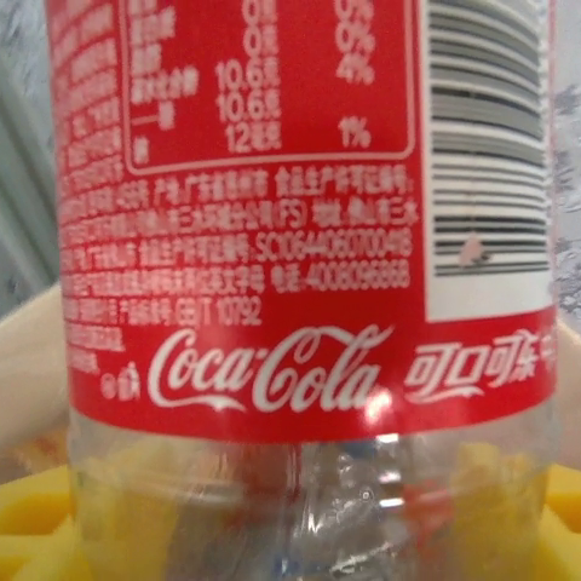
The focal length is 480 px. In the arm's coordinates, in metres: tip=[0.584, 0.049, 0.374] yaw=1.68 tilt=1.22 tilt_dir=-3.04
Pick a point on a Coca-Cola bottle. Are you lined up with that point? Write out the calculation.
Coca-Cola bottle: at (308, 297)
Spot straight below the gripper: (314, 469)
Offset right in the image ≈ -0.003 m
Offset up in the image ≈ -0.005 m, ignoring height (the point only appears above the landing spot because of the viewpoint)
Image right, in the arm's axes = (cos(yaw), sin(yaw)) = (cos(1.68), sin(1.68)) = (-0.109, 0.994)
Image up, in the arm's axes = (-sin(yaw), cos(yaw)) = (-0.994, -0.109)
Move = offset right · image right + offset up · image up = -0.003 · (-0.109, 0.994) + (-0.005) · (-0.994, -0.109) = (0.005, -0.002) m
Target = tip + move = (0.584, 0.049) + (0.005, -0.002) = (0.589, 0.047) m
Length of the move = √(0.005² + (-0.002)²) = 0.005 m
Lined up (within 0.02 m)? 0.005 < 0.02, so yes
